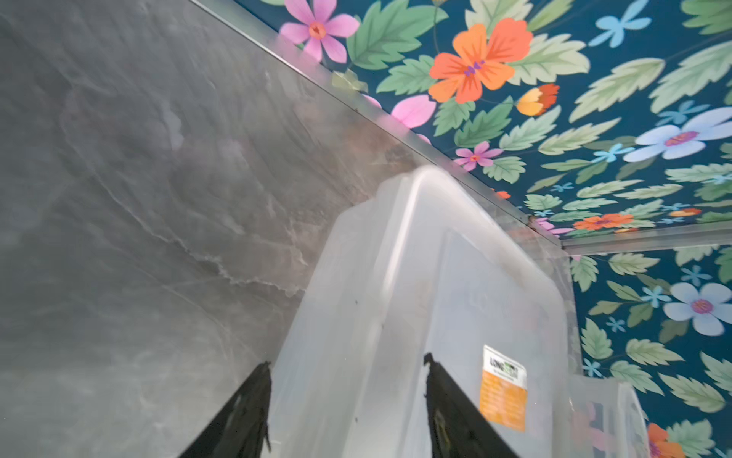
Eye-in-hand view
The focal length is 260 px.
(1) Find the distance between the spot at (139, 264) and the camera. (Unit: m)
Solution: 0.122
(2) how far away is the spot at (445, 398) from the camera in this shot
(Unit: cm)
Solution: 7.9
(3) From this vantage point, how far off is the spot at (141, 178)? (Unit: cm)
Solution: 12.8
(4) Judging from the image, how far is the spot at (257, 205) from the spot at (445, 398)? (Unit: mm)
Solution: 137
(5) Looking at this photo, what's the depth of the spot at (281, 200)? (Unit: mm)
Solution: 172
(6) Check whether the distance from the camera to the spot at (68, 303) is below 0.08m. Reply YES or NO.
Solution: NO.
